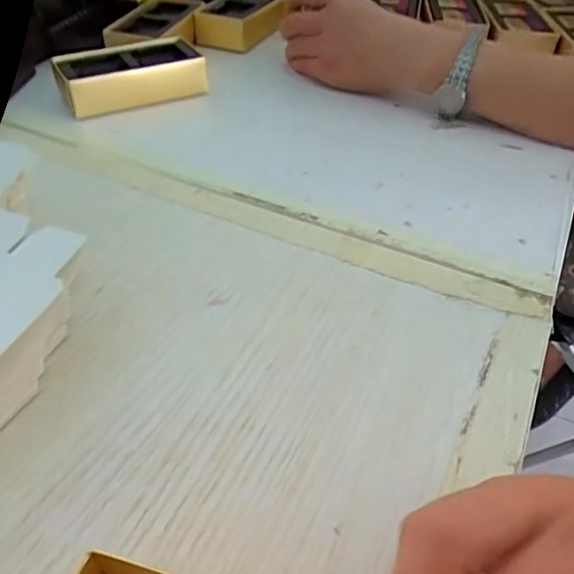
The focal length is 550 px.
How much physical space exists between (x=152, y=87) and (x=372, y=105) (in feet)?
0.603

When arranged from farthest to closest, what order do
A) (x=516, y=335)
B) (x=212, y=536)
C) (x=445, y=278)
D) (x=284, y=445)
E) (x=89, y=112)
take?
(x=89, y=112)
(x=445, y=278)
(x=516, y=335)
(x=284, y=445)
(x=212, y=536)

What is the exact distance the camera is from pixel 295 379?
25.9 centimetres

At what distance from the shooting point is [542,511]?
151 millimetres

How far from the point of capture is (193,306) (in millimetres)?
294

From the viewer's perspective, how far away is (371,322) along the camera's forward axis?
28.7 cm

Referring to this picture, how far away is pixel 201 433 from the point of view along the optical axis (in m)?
0.237

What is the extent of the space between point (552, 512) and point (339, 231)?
0.221 m

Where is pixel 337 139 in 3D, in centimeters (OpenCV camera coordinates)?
(3.8, -11.0, 41.4)

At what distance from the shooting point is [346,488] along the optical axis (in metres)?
0.222

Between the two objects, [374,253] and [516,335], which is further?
[374,253]

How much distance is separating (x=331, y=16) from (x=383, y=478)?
1.300 feet

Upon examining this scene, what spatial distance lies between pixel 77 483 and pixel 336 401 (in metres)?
0.114

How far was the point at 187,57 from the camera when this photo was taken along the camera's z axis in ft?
1.553

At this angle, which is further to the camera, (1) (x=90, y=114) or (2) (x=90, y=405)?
(1) (x=90, y=114)

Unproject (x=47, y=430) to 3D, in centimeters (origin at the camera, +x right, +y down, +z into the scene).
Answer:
(-10.3, 6.2, 23.7)

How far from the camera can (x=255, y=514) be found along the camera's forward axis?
0.212 meters

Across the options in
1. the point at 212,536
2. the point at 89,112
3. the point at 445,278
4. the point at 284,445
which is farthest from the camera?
the point at 89,112

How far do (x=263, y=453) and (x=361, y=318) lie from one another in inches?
3.66

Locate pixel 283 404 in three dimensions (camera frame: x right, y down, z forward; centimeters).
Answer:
(-0.2, 5.3, 25.0)

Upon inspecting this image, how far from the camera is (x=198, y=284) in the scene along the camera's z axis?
0.305 m

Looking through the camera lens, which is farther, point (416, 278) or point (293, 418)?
point (416, 278)

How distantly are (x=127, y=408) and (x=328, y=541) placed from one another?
10.3 centimetres
